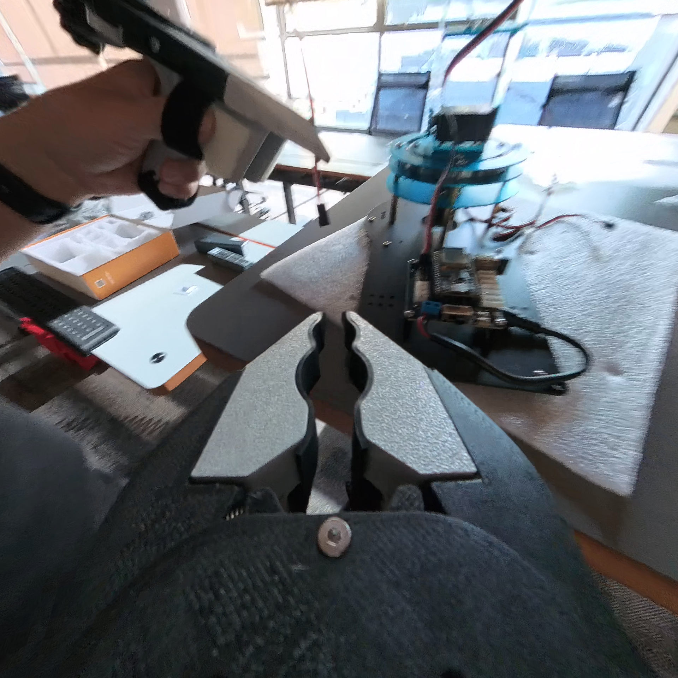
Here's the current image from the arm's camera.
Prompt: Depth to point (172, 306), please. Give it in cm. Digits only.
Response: 78.9

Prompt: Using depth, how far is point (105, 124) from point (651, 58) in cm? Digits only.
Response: 381.6

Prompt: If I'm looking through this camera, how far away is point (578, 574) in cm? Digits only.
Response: 4.9

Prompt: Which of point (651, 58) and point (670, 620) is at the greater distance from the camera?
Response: point (651, 58)

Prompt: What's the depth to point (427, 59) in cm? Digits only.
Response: 281.7

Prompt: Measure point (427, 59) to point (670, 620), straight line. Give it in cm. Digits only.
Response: 410.5

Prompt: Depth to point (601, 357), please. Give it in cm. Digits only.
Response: 18.4

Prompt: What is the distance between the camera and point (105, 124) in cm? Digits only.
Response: 17.2

